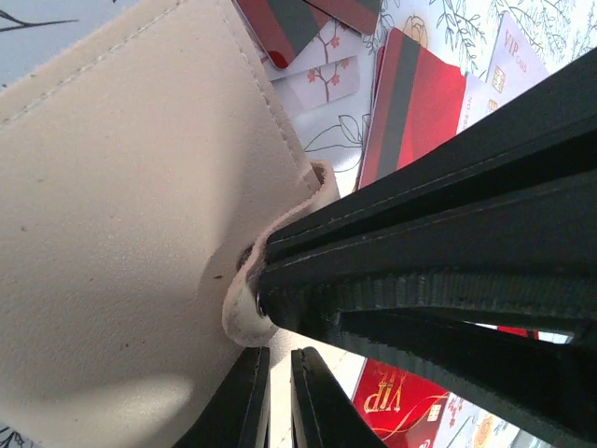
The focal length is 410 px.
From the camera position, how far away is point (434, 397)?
0.198 metres

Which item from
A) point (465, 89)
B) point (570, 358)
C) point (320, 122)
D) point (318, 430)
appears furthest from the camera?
point (465, 89)

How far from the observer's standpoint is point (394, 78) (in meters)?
0.131

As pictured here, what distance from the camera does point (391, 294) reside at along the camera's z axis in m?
0.064

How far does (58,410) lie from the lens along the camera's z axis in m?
0.070

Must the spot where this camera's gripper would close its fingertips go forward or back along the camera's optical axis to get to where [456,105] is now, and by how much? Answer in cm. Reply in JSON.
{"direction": "forward", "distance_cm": 6.6}

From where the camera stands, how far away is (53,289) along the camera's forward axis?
0.063 meters

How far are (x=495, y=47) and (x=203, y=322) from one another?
0.171 m

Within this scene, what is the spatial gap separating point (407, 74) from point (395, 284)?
0.096 meters

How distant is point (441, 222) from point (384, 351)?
3.1cm

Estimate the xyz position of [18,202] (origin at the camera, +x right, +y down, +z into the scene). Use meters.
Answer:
(-0.043, -0.003, 0.059)

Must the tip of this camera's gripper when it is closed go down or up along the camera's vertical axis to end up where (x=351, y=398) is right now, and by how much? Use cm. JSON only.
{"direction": "down", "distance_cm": 3.0}

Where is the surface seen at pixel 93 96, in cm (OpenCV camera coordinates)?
(-3.2, -2.0, 6.2)

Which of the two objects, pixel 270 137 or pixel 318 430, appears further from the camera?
pixel 270 137

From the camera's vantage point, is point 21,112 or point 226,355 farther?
point 226,355

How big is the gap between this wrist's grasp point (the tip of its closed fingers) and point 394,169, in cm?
7.8

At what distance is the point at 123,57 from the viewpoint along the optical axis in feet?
0.208

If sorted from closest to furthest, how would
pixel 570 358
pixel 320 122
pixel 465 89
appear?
pixel 570 358
pixel 320 122
pixel 465 89

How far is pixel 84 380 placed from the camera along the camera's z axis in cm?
7.0

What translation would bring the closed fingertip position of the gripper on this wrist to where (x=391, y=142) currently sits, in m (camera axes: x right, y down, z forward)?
(0.035, -0.061, 0.041)

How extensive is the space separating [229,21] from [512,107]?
5.2 cm

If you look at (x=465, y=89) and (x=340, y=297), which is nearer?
(x=340, y=297)

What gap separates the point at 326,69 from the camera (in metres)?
0.111

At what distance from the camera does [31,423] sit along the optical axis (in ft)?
0.228

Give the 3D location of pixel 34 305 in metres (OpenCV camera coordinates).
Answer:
(-0.043, 0.013, 0.063)

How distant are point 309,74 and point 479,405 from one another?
85 mm
